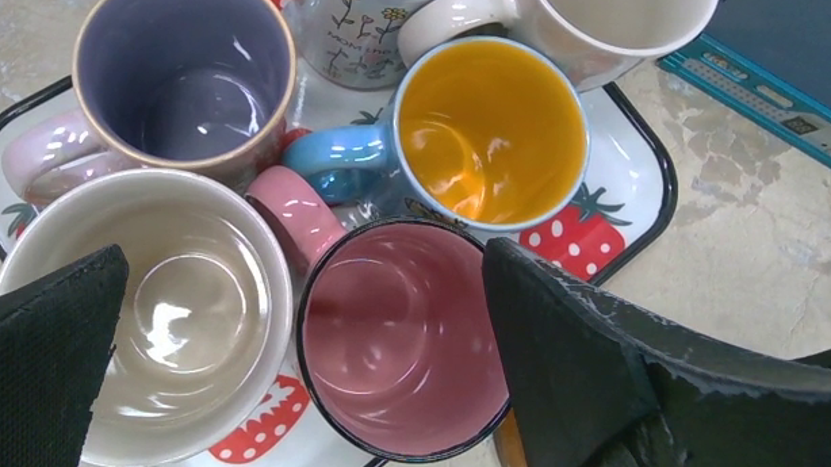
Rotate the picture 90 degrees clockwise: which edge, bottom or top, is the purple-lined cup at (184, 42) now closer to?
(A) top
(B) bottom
A
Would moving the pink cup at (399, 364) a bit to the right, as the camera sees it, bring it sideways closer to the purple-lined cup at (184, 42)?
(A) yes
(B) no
B
